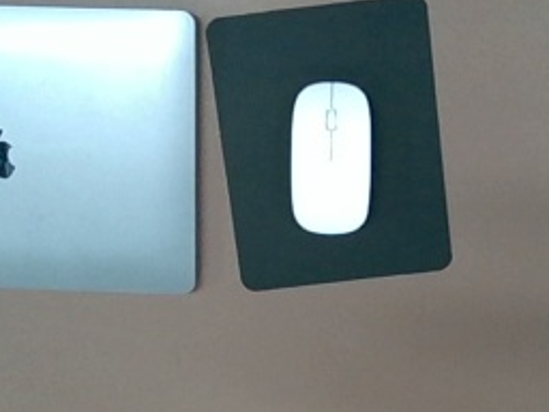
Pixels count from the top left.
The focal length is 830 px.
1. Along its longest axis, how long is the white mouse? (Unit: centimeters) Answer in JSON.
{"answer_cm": 11.2}
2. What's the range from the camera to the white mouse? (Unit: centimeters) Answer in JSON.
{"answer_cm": 60.6}
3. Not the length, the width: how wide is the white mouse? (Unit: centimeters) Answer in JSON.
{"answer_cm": 5.8}
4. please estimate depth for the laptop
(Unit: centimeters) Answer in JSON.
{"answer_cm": 61.9}
